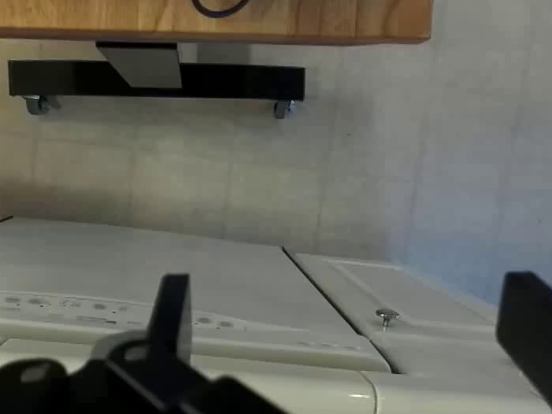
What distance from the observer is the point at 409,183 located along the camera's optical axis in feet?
4.56

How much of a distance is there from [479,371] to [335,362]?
151mm

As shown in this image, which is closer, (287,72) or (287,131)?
(287,72)

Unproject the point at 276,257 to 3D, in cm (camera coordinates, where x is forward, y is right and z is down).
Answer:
(117.1, -0.1, 10.3)

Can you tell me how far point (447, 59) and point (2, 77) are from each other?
40.14 inches

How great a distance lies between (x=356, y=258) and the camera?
1.39 metres

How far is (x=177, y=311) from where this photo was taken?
13.3 centimetres

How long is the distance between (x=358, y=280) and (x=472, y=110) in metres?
0.58

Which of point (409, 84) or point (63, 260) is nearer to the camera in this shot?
point (63, 260)

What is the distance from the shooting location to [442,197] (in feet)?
4.60

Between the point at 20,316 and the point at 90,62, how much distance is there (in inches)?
31.19

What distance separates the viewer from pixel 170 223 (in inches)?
52.70

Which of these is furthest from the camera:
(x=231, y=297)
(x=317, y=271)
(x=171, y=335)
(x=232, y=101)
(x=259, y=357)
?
(x=232, y=101)

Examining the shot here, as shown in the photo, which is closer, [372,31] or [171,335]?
[171,335]

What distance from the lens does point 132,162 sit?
4.320 ft

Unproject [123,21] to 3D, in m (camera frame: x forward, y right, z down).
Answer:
(0.553, -0.147, -0.179)

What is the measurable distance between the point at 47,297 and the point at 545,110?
48.58 inches

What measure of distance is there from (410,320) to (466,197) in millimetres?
721

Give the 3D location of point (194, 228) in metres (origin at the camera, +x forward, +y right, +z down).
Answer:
(1.346, -0.193, 0.051)

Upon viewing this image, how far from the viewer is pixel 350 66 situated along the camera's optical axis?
135.6cm

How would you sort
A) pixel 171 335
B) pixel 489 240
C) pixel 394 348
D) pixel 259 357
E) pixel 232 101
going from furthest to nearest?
pixel 489 240, pixel 232 101, pixel 394 348, pixel 259 357, pixel 171 335

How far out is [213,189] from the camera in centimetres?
134.2

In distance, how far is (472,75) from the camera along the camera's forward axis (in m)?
1.39
